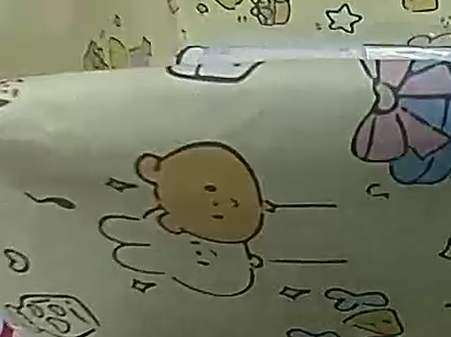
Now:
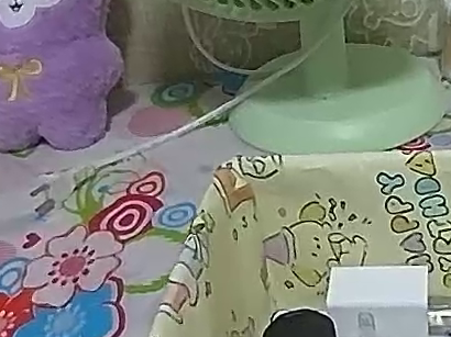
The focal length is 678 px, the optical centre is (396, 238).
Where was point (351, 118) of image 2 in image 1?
out of view
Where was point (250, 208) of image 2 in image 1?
out of view
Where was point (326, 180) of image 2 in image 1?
out of view
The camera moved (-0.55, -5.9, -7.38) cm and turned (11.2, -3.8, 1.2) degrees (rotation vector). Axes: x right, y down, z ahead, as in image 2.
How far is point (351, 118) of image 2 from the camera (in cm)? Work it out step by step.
In image 1: out of view, so can't triangulate
Depth ≈ 48.3 cm
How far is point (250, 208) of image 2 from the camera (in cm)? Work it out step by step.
In image 1: out of view, so can't triangulate
Depth ≈ 29.7 cm
